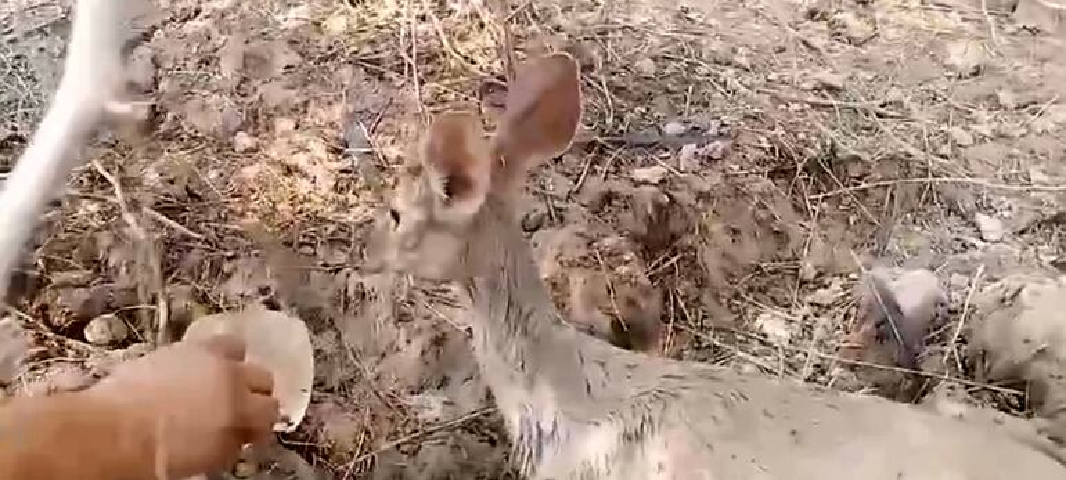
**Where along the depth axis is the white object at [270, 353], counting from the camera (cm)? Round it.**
Roughly 204 cm from the viewpoint.

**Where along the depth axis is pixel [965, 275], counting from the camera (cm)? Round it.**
Roughly 214 cm from the viewpoint.

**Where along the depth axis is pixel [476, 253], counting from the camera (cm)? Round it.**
Roughly 195 cm from the viewpoint.

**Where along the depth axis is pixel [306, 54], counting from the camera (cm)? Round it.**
Roughly 218 cm from the viewpoint.

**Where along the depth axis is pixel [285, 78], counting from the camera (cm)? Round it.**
Roughly 217 cm from the viewpoint.

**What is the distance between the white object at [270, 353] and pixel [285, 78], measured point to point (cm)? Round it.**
Looks like 26 cm.

